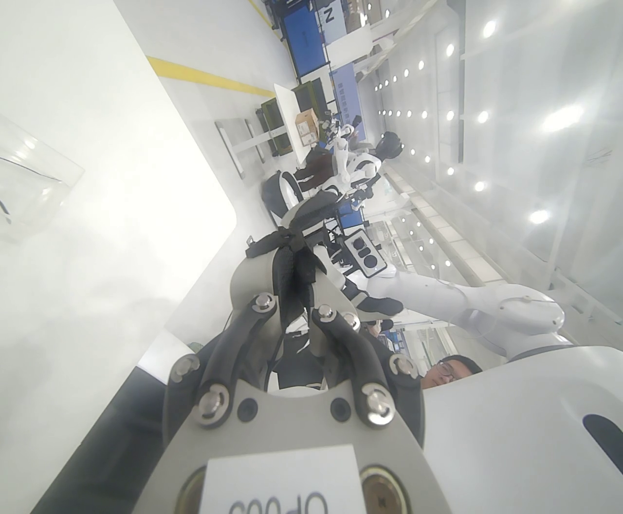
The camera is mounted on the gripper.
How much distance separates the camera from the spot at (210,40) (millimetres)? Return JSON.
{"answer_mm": 2061}
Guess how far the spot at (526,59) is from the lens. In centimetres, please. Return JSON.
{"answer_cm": 356.6}
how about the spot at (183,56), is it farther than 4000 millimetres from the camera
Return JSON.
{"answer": false}
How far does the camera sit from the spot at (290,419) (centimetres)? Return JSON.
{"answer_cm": 5.9}
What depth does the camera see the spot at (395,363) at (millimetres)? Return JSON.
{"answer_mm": 73}
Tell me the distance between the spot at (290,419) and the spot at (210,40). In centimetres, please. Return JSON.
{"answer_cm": 301.0}
